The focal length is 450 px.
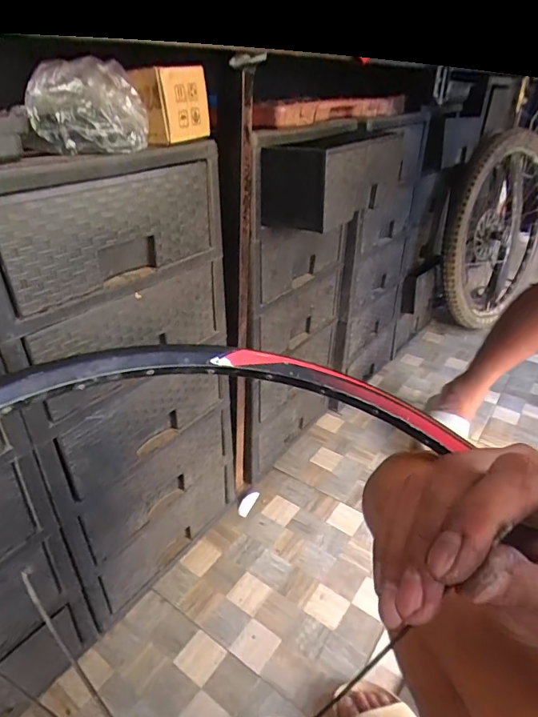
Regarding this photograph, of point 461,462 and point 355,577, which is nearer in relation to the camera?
point 461,462

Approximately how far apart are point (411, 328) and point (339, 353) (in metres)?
0.544

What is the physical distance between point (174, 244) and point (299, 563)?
683mm

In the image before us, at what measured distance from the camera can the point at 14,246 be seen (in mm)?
470

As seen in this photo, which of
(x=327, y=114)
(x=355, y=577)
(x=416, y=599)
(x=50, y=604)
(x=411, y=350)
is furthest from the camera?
(x=411, y=350)

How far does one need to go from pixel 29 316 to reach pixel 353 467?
885 mm

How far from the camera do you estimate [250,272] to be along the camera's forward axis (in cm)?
82.9

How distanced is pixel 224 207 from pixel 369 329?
0.792m

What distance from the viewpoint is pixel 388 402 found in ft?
1.439

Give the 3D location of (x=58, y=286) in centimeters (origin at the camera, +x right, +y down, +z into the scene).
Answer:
(-24.3, -8.3, 52.3)

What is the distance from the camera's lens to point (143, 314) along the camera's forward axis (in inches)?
25.21

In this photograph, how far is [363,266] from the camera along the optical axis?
1.171m

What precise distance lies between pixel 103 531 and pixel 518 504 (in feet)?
2.327

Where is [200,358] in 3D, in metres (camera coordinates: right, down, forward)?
(-0.060, 0.000, 0.400)

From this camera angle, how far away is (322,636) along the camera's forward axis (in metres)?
0.813

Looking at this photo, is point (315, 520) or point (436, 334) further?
point (436, 334)

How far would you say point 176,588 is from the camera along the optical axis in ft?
2.912

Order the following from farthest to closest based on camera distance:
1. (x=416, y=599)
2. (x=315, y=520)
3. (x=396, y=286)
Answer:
1. (x=396, y=286)
2. (x=315, y=520)
3. (x=416, y=599)

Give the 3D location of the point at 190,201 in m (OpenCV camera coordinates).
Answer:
(-0.109, -0.218, 0.631)

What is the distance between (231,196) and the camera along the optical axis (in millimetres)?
713

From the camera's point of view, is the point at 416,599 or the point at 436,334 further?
the point at 436,334

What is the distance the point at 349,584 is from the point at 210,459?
14.56 inches

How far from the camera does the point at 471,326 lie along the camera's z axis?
1739 millimetres
